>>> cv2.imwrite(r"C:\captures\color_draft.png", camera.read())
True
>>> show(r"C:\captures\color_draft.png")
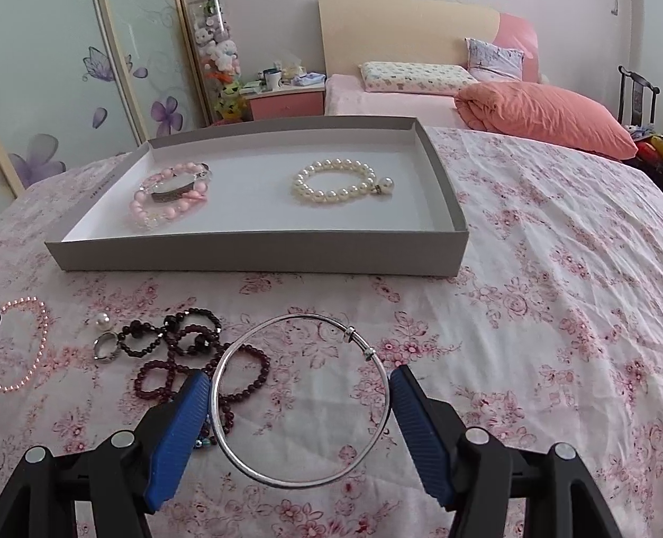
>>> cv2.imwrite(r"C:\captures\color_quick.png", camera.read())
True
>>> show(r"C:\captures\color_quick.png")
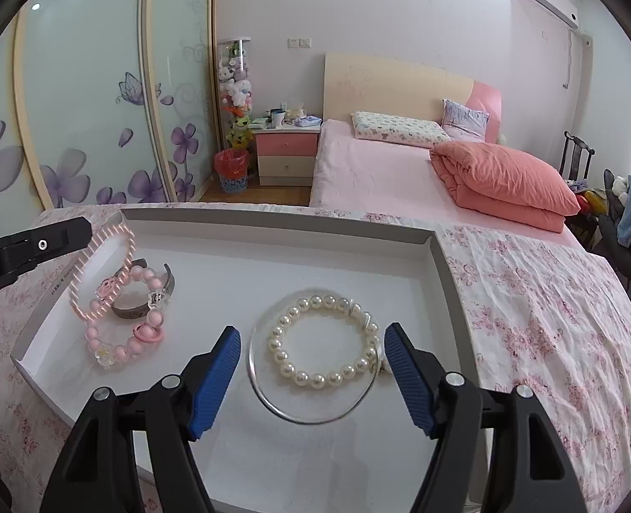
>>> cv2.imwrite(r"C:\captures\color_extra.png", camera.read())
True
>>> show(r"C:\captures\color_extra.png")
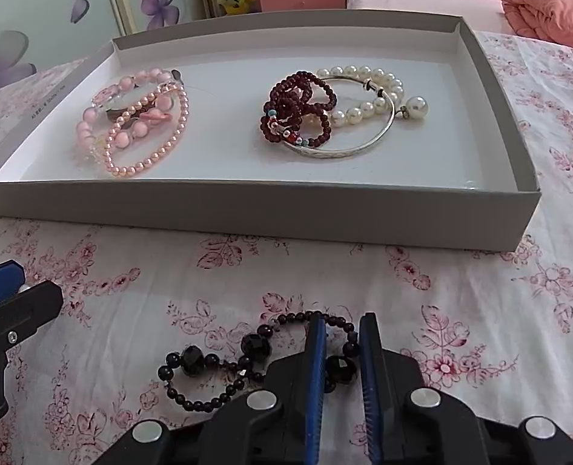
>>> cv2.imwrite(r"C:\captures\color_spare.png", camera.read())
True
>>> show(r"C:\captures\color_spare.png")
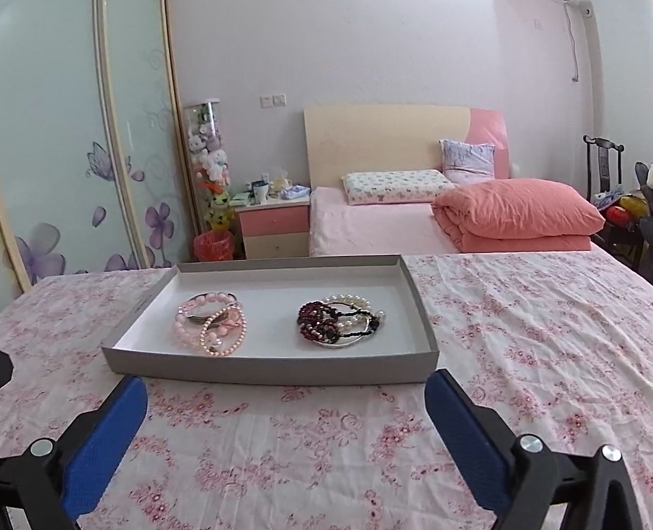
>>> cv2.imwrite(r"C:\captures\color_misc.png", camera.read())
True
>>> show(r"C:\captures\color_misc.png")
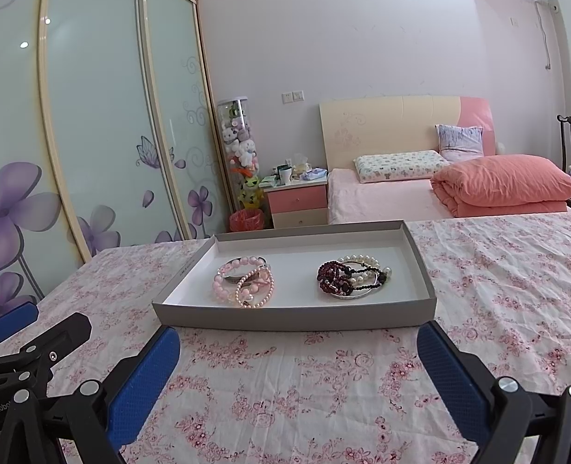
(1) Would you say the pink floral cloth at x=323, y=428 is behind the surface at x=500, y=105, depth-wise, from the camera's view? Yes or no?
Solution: No.
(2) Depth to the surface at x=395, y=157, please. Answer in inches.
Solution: 76.4 inches.
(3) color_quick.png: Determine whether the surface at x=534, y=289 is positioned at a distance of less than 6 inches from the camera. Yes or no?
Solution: No.
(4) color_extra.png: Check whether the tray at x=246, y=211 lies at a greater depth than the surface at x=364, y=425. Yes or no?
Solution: Yes.
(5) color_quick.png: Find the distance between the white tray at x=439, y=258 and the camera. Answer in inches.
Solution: 7.4 inches.
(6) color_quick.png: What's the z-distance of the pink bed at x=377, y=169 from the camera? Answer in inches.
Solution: 44.8 inches.
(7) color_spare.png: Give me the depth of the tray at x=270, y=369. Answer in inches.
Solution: 10.6 inches.
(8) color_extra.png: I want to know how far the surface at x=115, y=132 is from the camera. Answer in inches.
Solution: 8.5 inches.
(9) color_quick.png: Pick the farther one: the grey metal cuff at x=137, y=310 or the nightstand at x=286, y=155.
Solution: The nightstand.
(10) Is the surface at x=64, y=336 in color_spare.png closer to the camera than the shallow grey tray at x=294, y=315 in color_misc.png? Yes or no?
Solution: No.
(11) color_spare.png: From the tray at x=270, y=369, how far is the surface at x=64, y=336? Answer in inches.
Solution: 12.6 inches.
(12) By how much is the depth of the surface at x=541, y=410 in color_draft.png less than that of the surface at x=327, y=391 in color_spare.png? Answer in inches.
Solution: 5.8 inches.
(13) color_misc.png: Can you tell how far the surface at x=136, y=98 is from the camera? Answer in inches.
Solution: 51.8 inches.
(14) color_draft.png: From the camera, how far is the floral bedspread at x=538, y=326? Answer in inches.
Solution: 6.4 inches.
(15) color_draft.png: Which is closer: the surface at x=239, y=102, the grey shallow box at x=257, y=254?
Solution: The grey shallow box at x=257, y=254.
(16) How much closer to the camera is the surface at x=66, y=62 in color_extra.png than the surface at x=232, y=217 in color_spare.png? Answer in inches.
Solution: 44.0 inches.
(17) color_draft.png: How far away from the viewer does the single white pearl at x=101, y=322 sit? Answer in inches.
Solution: 6.7 inches.
